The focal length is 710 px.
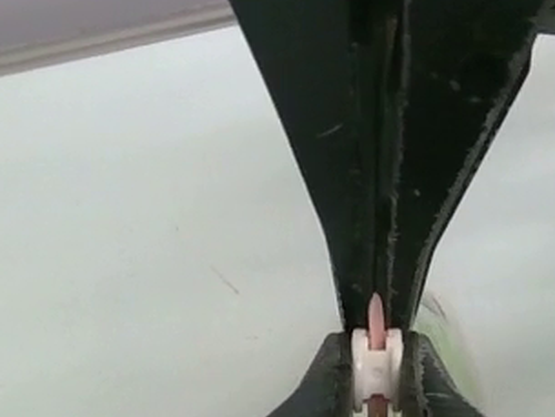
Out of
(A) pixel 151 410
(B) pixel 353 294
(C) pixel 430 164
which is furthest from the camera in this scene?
(A) pixel 151 410

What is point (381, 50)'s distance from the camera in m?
0.108

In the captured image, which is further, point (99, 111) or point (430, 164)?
point (99, 111)

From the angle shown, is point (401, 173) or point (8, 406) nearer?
point (401, 173)

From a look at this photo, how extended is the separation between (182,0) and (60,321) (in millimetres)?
345

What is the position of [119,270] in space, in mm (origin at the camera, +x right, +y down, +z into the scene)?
(-116, 47, 552)

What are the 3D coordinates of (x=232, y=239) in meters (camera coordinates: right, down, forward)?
(-0.032, 0.023, 0.540)

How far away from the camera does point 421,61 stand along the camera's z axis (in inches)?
3.98

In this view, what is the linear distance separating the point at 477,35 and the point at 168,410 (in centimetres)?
43.0

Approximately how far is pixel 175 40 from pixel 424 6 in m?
0.588

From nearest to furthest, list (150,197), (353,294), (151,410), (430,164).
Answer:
1. (430,164)
2. (353,294)
3. (151,410)
4. (150,197)

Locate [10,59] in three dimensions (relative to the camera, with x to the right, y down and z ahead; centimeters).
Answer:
(-25.6, -14.4, 75.2)

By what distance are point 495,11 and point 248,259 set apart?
0.442m

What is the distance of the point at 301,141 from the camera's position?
0.390ft

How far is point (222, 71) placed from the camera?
627 millimetres

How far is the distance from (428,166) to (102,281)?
1.532ft

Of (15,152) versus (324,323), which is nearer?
(324,323)

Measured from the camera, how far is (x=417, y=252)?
125 millimetres

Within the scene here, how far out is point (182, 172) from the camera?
1.915ft

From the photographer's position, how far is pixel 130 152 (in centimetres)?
60.7

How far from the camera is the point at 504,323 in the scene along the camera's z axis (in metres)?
0.454

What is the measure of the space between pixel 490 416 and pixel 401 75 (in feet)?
1.219

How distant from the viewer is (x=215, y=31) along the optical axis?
654 mm
